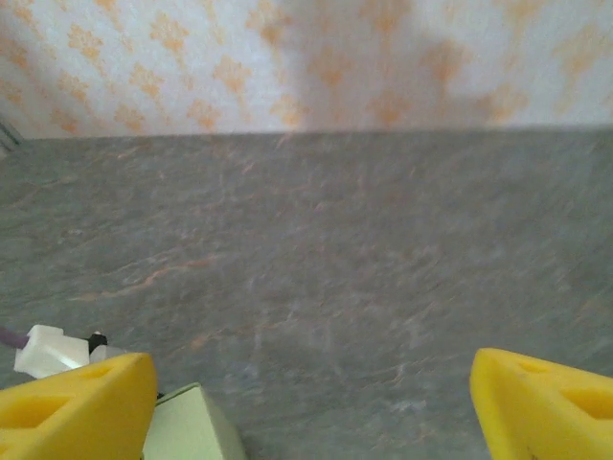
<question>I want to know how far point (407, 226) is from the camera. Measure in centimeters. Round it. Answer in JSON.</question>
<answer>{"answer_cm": 42}</answer>
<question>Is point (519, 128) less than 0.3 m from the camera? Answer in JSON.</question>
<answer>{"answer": false}</answer>
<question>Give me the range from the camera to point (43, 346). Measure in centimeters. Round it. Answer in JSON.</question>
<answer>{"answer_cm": 19}</answer>
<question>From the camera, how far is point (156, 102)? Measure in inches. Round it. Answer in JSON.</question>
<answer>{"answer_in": 23}</answer>
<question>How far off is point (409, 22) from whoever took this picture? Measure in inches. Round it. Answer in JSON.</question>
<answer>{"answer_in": 17}</answer>
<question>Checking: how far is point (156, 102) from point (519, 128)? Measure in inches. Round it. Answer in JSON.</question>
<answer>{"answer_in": 21}</answer>
